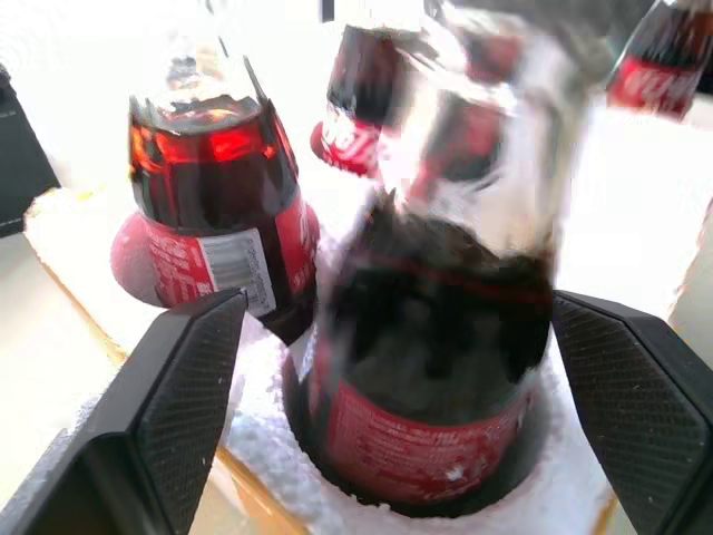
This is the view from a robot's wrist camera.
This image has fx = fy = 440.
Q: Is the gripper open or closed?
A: It is open.
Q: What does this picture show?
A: A gripper is positioned around a bottle of dark liquid standing in a hole in a white foam-like holder, with more similar bottles nearby.
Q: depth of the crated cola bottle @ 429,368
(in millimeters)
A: About 81 mm
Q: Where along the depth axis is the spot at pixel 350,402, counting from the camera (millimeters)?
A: About 90 mm
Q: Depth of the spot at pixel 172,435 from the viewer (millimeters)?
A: About 64 mm
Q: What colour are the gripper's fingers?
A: The gripper's fingers are black.
